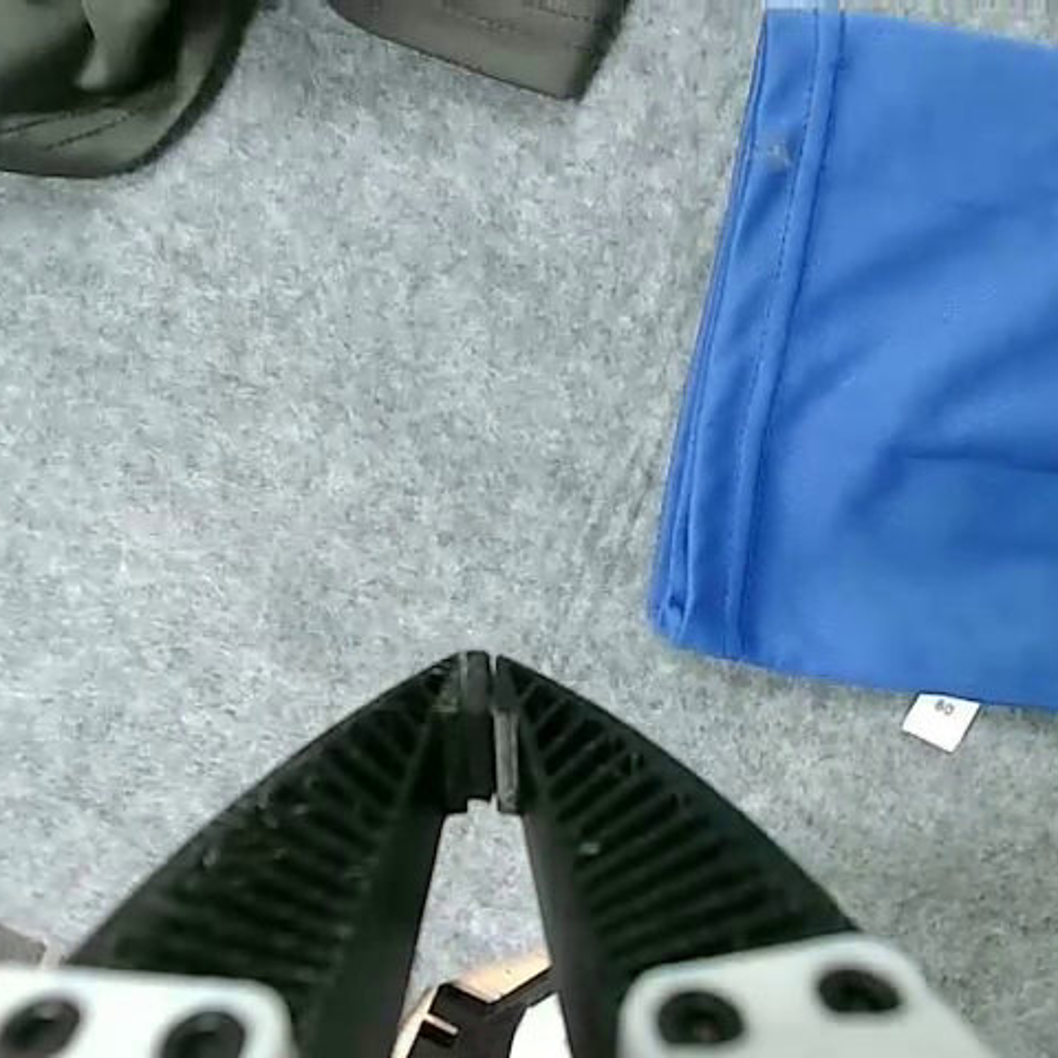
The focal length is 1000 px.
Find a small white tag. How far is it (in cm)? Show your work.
Position in the image: (937, 717)
Edges: (913, 704), (967, 729)
Apparent size = sqrt((967 - 913)^2 + (729 - 704)^2) = 60 px
True size ≈ 1.4 cm
Distance = focal length * true size / apparent size = 1000 * 1.4 / 60 = 23.3 cm
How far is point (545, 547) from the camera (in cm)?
26.3
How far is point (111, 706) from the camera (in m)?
0.284
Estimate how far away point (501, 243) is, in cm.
25.7
